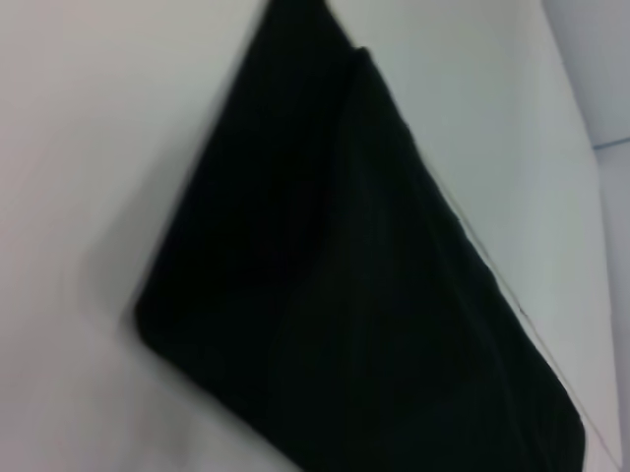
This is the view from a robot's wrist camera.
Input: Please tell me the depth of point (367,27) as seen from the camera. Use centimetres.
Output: 36.2 cm from the camera.
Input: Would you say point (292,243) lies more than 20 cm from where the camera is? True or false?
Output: true
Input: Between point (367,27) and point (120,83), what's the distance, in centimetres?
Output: 20.8 cm or so.
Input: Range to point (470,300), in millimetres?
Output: It's about 425 mm away.
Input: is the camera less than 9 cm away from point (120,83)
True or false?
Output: false
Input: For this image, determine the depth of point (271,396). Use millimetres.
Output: I'd estimate 224 mm.
